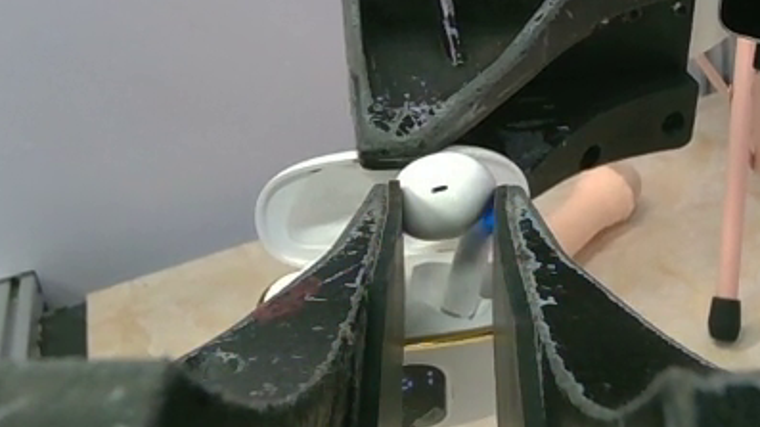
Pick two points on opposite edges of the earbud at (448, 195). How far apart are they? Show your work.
Real size: about 1.5 cm
Endpoints: (442, 154), (454, 237)
Size in pixels = sqrt((454 - 442)^2 + (237 - 154)^2) = 84 px
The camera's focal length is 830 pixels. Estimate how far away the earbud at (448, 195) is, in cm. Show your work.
Depth = focal length * real size / size in pixels = 830 * 1.5 / 84 = 14.8 cm
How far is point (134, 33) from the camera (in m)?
0.689
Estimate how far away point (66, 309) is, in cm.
66.6
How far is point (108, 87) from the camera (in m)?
0.692
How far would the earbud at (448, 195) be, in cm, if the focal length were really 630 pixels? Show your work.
Depth = focal length * real size / size in pixels = 630 * 1.5 / 84 = 11.2 cm
